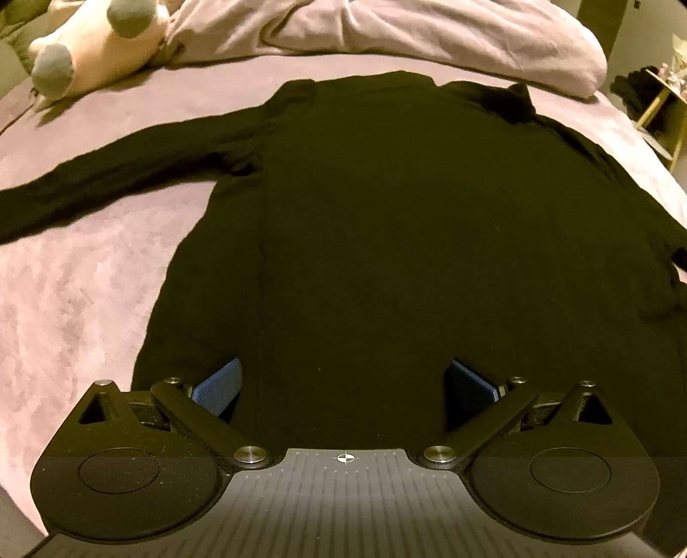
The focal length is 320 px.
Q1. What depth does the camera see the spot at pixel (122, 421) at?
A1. 6.2cm

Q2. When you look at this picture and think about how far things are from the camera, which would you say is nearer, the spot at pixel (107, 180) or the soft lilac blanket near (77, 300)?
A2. the soft lilac blanket near (77, 300)

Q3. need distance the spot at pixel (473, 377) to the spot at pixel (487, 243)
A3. 10.7cm

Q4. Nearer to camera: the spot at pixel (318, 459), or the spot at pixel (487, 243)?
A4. the spot at pixel (318, 459)

